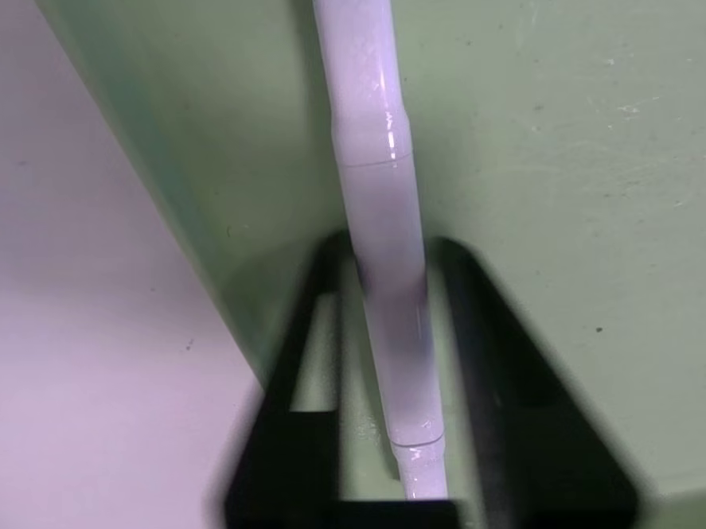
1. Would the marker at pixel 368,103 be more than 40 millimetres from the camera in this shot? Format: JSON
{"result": true}
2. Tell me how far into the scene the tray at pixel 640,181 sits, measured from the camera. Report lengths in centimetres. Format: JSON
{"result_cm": 12}
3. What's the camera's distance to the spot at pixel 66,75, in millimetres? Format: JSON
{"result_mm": 110}
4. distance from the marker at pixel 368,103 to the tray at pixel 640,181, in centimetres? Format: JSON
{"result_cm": 7}
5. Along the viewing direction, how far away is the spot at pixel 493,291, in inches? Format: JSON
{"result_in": 4}
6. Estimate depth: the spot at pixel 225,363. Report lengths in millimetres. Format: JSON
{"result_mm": 148}
